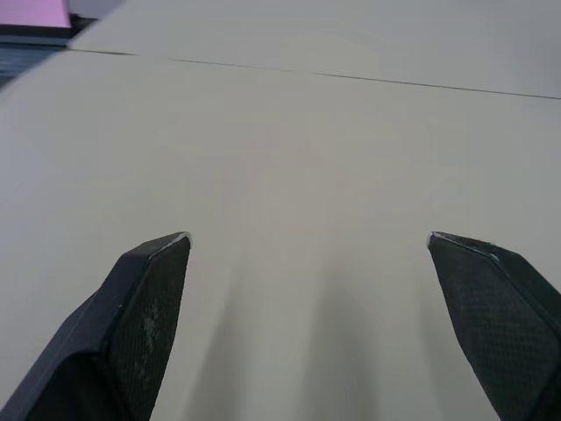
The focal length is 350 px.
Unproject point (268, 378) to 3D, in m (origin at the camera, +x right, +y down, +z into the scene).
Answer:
(-0.004, 0.060, 0.122)

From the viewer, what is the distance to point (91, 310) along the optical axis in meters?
0.060

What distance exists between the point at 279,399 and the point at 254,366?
0.047ft

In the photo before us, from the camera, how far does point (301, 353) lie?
0.422ft

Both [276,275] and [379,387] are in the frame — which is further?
[276,275]

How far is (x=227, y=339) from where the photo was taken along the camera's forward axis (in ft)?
0.430

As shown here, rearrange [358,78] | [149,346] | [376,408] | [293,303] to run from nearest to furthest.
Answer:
[149,346] → [376,408] → [293,303] → [358,78]

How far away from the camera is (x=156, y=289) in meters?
0.073

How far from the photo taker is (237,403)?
116 millimetres

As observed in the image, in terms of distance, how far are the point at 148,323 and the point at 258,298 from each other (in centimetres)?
7.7

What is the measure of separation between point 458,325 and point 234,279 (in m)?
0.090

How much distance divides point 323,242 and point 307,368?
2.24 inches

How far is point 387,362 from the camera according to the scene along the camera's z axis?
0.123m

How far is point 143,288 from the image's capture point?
0.218 feet

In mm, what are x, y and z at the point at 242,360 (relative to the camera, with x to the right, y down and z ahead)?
(-14, 55, 126)

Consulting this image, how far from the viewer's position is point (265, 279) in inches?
5.86

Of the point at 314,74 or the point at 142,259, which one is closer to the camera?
the point at 142,259

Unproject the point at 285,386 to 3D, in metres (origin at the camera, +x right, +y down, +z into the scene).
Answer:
(0.002, 0.062, 0.121)

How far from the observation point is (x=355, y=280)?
0.484ft

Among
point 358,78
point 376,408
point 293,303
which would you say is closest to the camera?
point 376,408

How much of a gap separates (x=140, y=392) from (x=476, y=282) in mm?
73

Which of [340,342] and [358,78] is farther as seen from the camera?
[358,78]
